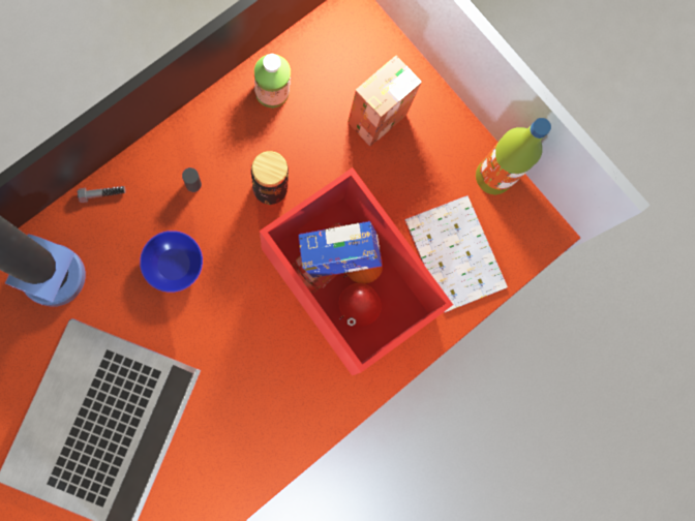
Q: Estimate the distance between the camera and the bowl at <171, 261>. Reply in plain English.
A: About 1.55 m from the camera.
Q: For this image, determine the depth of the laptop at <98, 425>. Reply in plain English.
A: 1.48 m.
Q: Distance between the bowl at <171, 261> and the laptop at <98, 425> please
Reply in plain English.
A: It's about 0.33 m.
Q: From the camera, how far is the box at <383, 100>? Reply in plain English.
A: Estimated at 1.47 m.
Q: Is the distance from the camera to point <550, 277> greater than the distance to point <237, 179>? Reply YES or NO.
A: YES
